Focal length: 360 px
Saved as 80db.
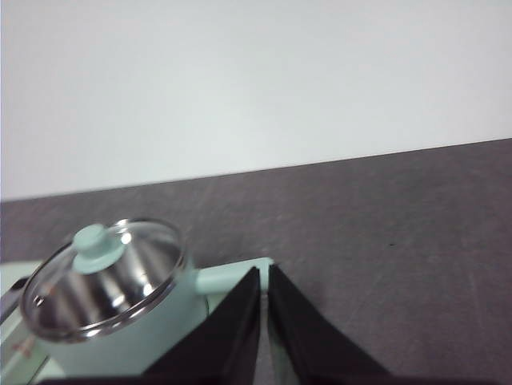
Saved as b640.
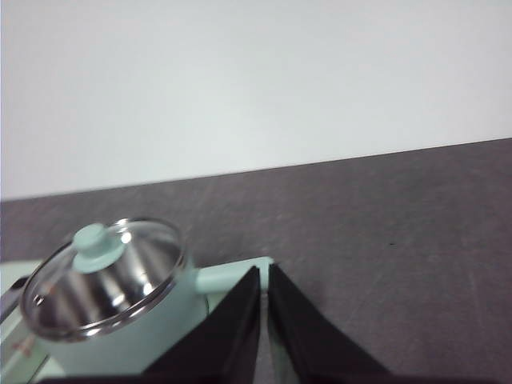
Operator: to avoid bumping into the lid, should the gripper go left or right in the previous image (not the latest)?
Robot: right
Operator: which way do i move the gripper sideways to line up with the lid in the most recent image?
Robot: left
